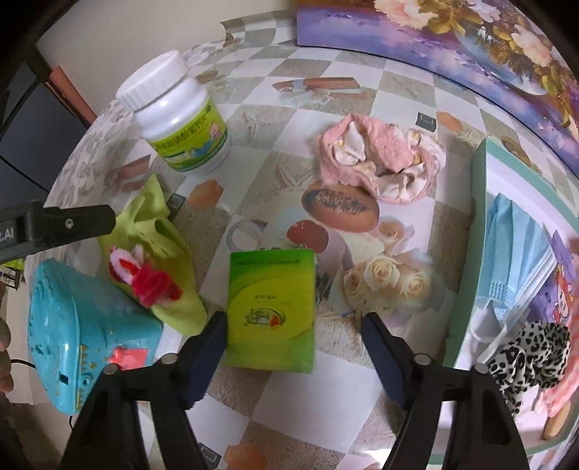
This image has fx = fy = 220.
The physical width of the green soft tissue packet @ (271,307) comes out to 4.5 cm.
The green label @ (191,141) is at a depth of 12.8 cm.
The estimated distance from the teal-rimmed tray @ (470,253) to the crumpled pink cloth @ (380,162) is 8.1 cm.
